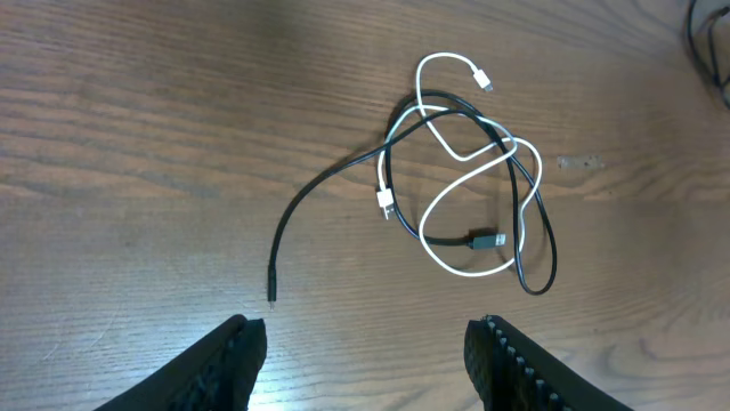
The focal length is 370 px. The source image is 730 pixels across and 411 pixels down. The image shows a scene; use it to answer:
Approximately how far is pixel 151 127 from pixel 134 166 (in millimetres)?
31

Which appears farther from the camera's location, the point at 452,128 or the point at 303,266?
the point at 452,128

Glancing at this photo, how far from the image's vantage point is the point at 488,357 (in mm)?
87

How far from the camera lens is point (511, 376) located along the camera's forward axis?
0.245ft

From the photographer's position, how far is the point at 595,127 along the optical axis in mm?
460

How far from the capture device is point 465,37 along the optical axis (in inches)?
15.16

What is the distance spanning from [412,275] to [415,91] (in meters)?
0.175

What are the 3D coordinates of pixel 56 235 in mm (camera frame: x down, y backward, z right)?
(20, -242, -206)

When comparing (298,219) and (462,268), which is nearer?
(298,219)

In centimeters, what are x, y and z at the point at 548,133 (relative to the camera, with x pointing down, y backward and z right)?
(-8.5, -42.6, 20.8)

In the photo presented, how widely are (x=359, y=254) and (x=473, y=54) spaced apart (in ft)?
0.794

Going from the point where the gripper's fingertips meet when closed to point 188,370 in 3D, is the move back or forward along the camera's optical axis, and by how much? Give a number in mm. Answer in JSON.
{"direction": "back", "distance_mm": 32}

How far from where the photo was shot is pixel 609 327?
455 mm

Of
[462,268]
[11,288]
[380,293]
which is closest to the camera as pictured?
[11,288]

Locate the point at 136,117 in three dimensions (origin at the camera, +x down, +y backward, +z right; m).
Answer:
(-0.064, -0.264, -0.166)

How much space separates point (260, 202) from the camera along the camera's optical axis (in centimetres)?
29.5

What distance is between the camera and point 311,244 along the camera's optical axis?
31.1cm

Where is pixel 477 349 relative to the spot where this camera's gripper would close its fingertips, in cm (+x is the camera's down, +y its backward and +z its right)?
(0.4, 0.0, 2.9)

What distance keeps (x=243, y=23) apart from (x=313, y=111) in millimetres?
87

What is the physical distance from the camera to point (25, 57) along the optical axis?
0.240 m

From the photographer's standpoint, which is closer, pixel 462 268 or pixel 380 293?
pixel 380 293

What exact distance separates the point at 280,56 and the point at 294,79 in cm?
2.2

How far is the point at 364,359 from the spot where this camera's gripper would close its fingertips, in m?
0.251

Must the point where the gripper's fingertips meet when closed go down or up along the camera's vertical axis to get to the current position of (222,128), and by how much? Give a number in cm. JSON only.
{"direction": "up", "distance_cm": 9.4}

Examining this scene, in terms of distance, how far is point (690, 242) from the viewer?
0.532 metres

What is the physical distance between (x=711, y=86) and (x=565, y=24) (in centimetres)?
32.2

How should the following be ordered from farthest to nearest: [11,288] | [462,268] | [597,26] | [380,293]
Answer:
[597,26] → [462,268] → [380,293] → [11,288]
